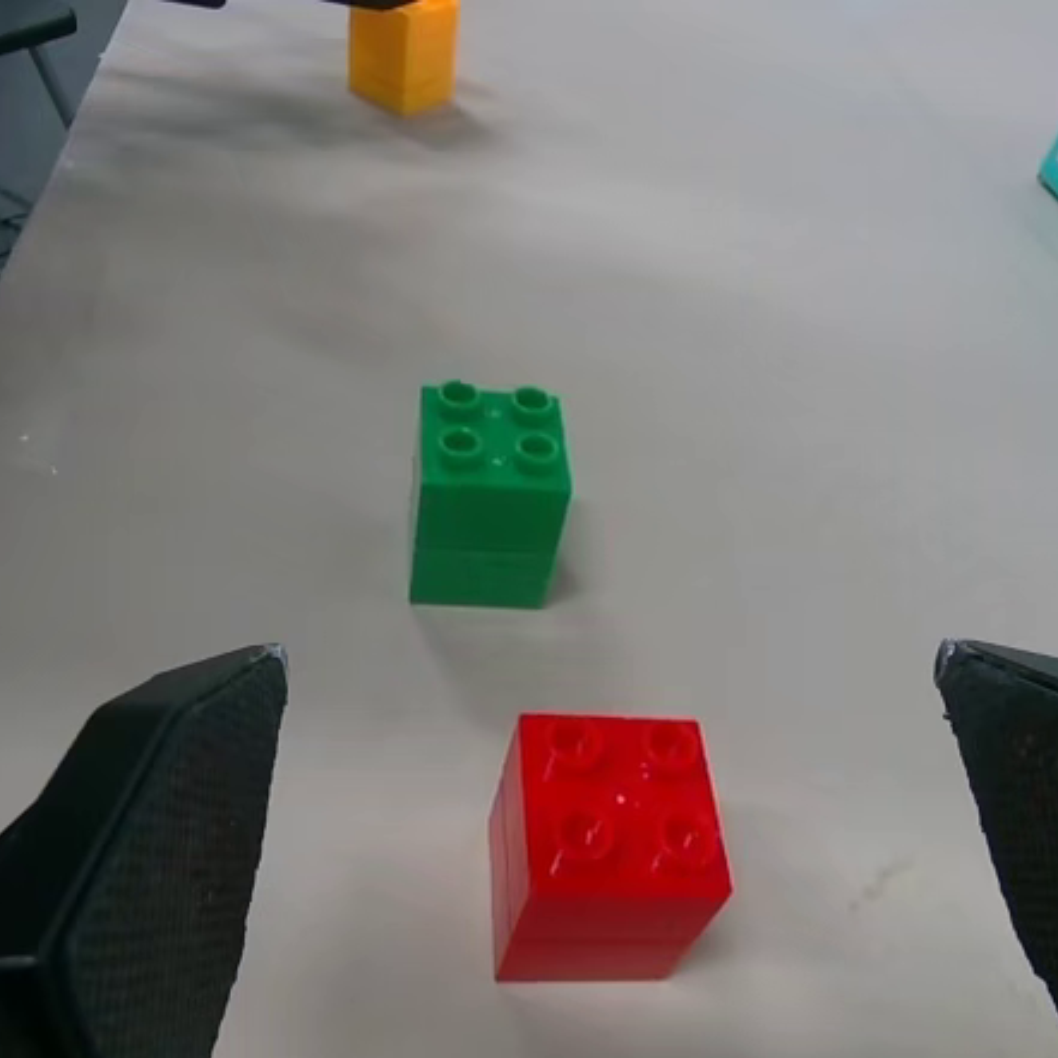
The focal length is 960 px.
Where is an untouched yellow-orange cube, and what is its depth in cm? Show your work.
Position in the image: (406, 46)
Edge pixels: (351, 57), (454, 57)
Apparent span = 454 - 351 = 103 px
True span ≈ 3.8 cm
Distance from the camera = focal length · true span / apparent span = 960 · 3.8 / 103 = 35.4 cm
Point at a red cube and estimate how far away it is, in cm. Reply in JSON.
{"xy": [610, 869], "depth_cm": 13.5}
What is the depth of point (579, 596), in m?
0.217
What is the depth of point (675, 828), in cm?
14.1
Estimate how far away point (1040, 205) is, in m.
0.414
